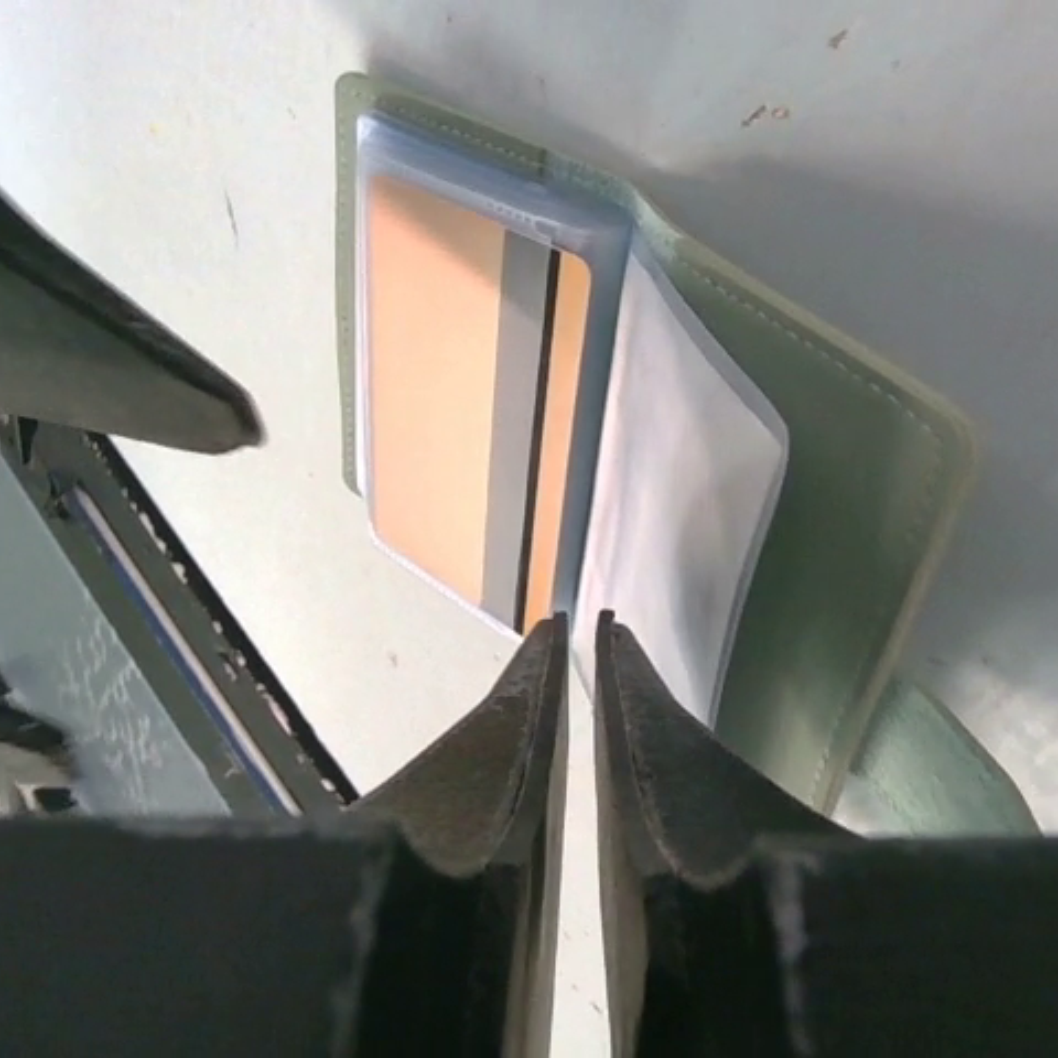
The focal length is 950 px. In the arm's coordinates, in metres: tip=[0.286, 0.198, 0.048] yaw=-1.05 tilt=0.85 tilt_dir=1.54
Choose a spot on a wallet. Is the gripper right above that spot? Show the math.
Wallet: at (638, 450)
Spot straight below the gripper: (686, 576)
Offset right in the image ~ -0.015 m
Offset up in the image ~ 0.019 m
Image right, in the arm's axes = (cos(yaw), sin(yaw)) = (cos(-1.05), sin(-1.05)) = (0.498, -0.867)
Image up, in the arm's axes = (-sin(yaw), cos(yaw)) = (0.867, 0.498)
Move = offset right * image right + offset up * image up = -0.015 * (0.498, -0.867) + 0.019 * (0.867, 0.498) = (0.009, 0.022) m
Goal = tip + move = (0.286, 0.198) + (0.009, 0.022) = (0.295, 0.220) m
Length of the move = sqrt(0.009**2 + 0.022**2) = 0.024 m
Lined up (within 0.02 m)? 0.024 >= 0.02, so no
